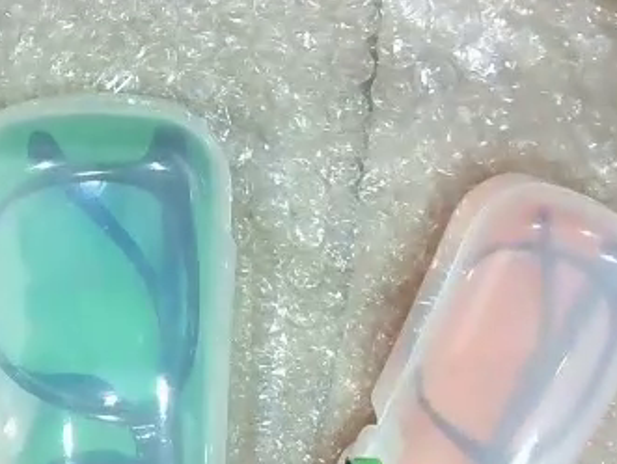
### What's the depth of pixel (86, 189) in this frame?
roughly 13.0 centimeters

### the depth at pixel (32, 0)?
roughly 13.9 centimeters

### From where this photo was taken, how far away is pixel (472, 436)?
roughly 16.6 centimeters

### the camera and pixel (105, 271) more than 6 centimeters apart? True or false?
true

